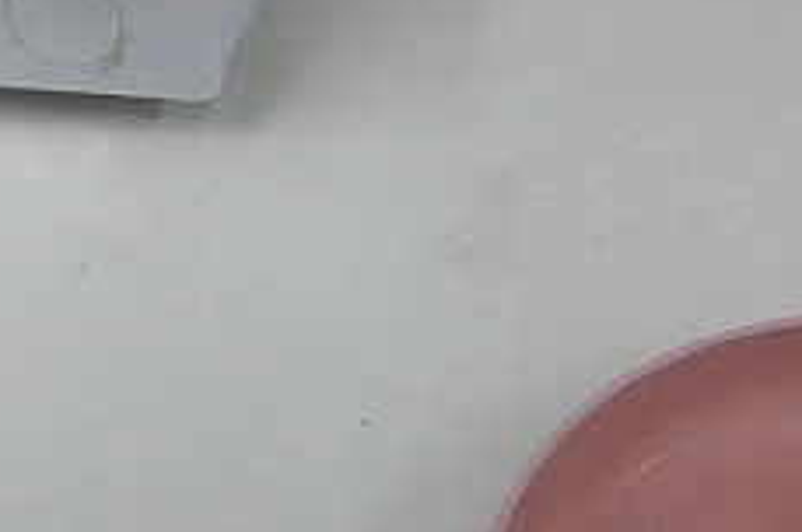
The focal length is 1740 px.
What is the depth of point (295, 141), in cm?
53.7
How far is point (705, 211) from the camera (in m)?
0.503
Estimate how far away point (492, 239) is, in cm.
50.1
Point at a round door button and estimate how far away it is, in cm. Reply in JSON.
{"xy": [61, 12], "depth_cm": 51.8}
